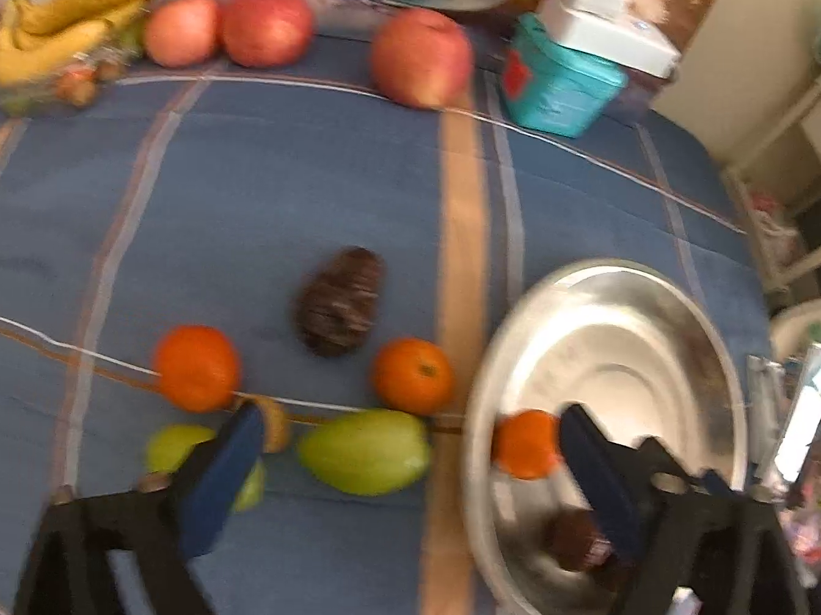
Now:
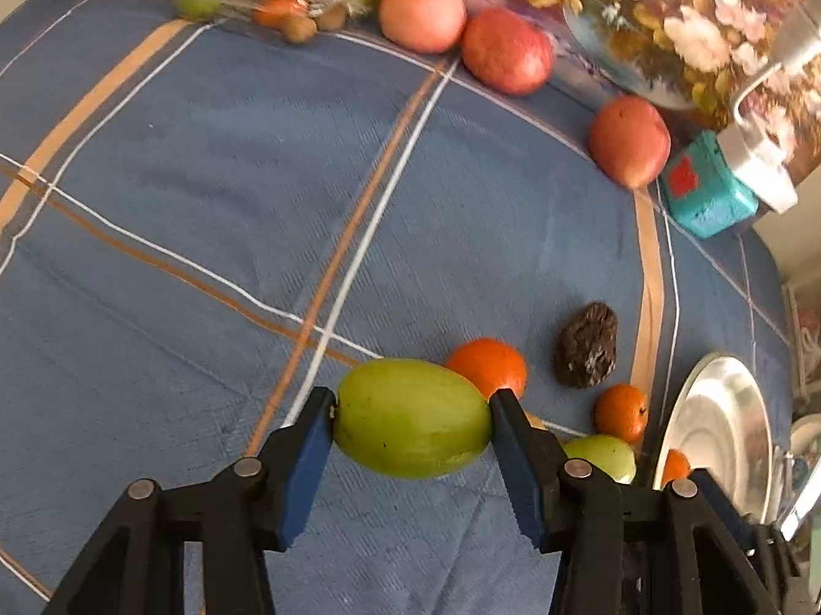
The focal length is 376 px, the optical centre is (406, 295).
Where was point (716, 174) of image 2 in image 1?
[541, 54]
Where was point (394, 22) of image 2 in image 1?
[157, 50]
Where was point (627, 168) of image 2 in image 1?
[411, 88]
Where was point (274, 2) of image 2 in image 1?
[62, 79]
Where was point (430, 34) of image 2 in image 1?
[185, 47]
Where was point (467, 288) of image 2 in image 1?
[197, 279]
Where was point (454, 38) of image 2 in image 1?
[210, 39]
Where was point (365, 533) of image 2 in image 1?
hidden
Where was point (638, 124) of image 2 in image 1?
[399, 37]
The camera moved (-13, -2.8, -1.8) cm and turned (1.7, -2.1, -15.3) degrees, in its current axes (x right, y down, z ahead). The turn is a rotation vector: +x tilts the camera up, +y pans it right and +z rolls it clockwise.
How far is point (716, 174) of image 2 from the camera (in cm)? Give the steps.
In image 1: (541, 54)
Lens distortion: too large to triangulate
Estimated depth ≈ 23.9 cm
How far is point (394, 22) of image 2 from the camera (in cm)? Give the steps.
In image 1: (157, 50)
Lens distortion: too large to triangulate
Estimated depth ≈ 23.7 cm
